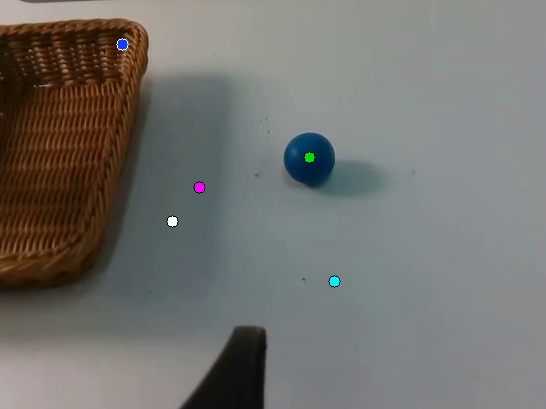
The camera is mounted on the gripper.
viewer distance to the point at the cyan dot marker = 46.5 centimetres
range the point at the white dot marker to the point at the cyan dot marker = 15.3 centimetres
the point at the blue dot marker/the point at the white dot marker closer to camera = the point at the white dot marker
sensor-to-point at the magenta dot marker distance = 54.8 centimetres
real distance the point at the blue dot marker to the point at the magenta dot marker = 19.0 centimetres
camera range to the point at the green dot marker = 50.5 centimetres
